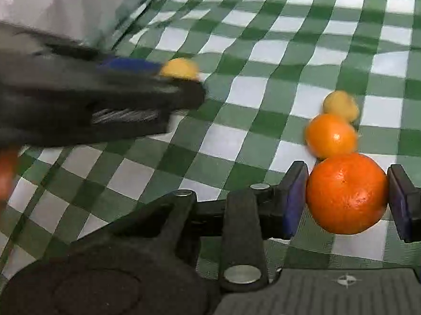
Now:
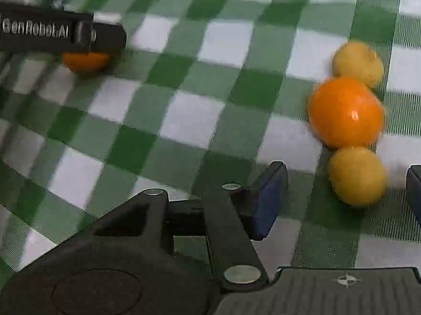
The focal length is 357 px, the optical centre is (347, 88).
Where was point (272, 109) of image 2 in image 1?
[281, 136]
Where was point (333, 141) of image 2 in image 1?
[323, 156]
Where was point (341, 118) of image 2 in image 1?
[329, 140]
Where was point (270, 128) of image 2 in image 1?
[279, 149]
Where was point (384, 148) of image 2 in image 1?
hidden
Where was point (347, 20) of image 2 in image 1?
[334, 77]
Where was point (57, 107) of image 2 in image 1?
hidden
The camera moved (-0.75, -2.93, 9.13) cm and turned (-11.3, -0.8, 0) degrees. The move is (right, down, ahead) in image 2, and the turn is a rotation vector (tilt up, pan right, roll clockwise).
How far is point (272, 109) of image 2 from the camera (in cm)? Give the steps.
In image 1: (281, 136)
Lens distortion: small
Without the rotation = (281, 136) rotated by (11.3, 0.8, 0) degrees = (287, 65)
Parallax in y = 65 - 109 = -44 px
Pixels from centre = 65 - 88 = -23 px
Depth = (focal length * move down - pixels from centre * move ahead) / parallax = (357 * (-2.93) - (-23) * 9.13) / (-44) = (-1046.01 - (-209.99)) / (-44) = -836.02 / (-44) = 19.0 cm
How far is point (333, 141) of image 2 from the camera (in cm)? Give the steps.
In image 1: (323, 156)
Lens distortion: small
Without the rotation = (323, 156) rotated by (11.3, 0.8, 0) degrees = (328, 85)
Parallax in y = 85 - 141 = -56 px
Pixels from centre = 85 - 88 = -3 px
Depth = (focal length * move down - pixels from centre * move ahead) / parallax = (357 * (-2.93) - (-3) * 9.13) / (-56) = (-1046.01 - (-27.39)) / (-56) = -1018.62 / (-56) = 18.2 cm
